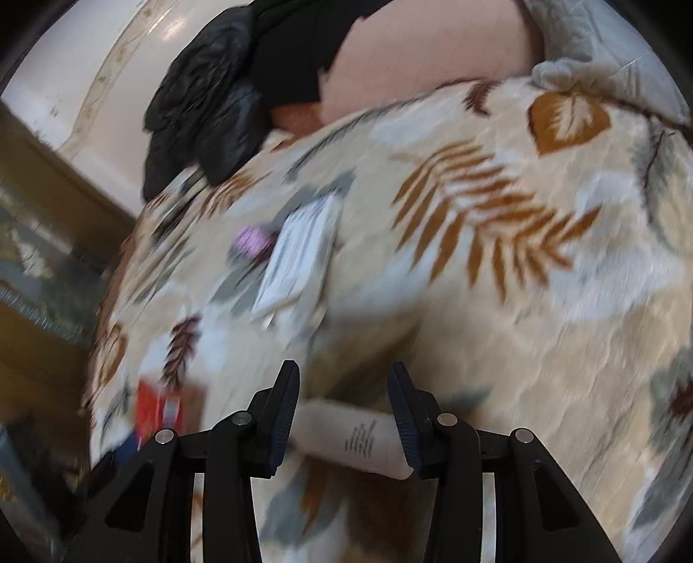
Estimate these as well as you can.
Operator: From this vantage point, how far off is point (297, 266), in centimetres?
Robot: 15.5 cm, roughly.
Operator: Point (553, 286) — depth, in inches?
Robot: Estimated at 4.3 in.
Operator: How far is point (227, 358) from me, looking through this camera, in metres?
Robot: Point (227, 358) sits about 0.198 m away.
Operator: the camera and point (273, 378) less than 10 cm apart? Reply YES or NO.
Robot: NO
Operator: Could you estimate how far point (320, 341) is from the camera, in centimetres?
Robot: Roughly 16.2 cm from the viewpoint.
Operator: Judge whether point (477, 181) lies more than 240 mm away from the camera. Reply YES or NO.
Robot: NO
